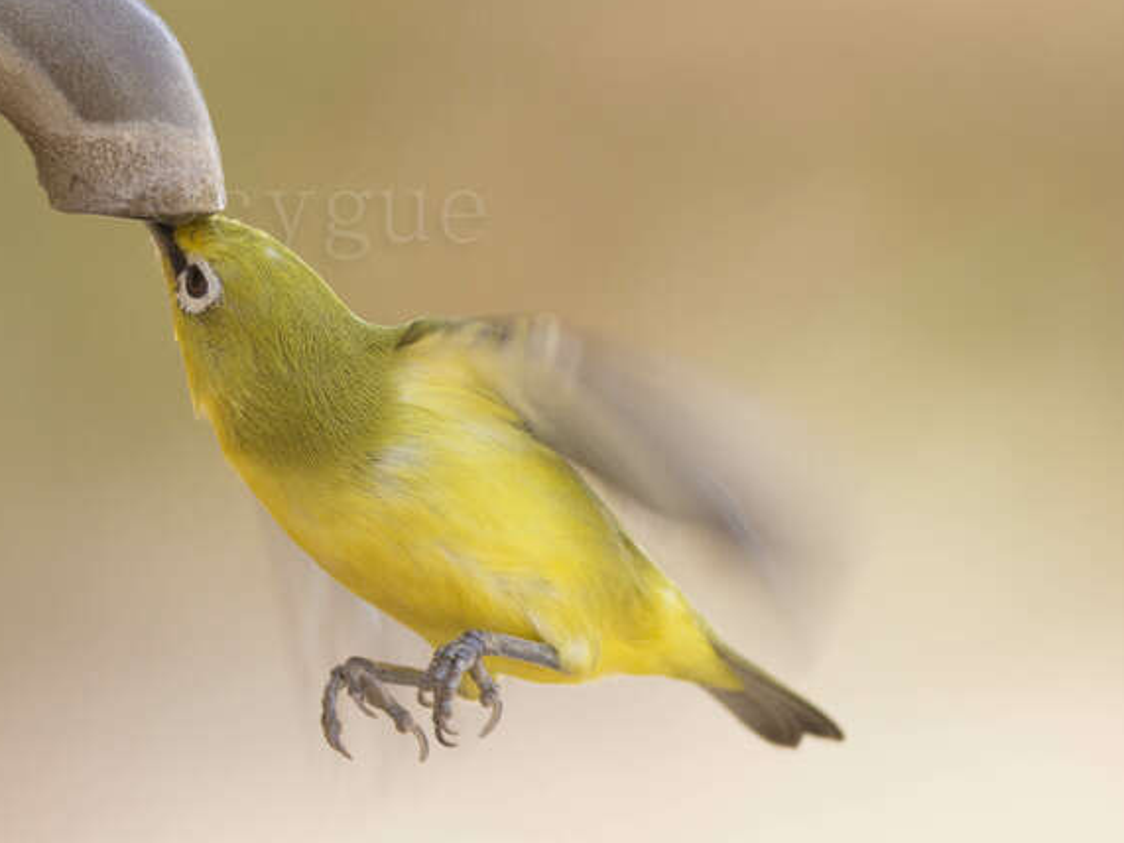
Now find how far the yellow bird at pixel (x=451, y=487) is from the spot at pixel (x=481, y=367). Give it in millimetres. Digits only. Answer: 17
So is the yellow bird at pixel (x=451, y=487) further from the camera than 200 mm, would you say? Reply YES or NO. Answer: YES
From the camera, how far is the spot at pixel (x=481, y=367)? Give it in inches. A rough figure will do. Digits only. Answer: 18
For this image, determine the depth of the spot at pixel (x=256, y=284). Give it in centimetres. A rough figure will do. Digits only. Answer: 43
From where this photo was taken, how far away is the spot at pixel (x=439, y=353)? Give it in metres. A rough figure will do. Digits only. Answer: 0.45
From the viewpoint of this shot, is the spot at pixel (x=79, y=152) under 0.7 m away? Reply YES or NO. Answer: YES
